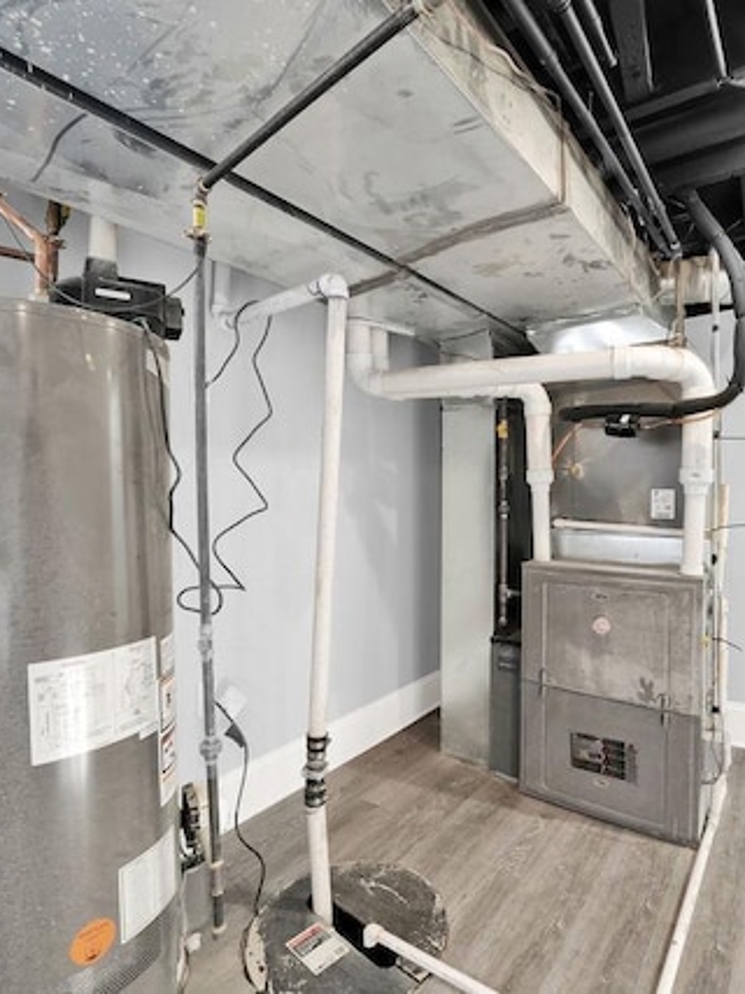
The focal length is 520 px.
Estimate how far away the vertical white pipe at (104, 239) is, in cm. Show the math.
Endpoints: (104, 218), (101, 260)
Real span ≈ 11.8 cm
Span in pixels = √((104 − 101)² + (260 − 218)²) = 42 px
Depth = focal length × real span / span in pixels = 520 × 11.8 / 42 = 146.1 cm
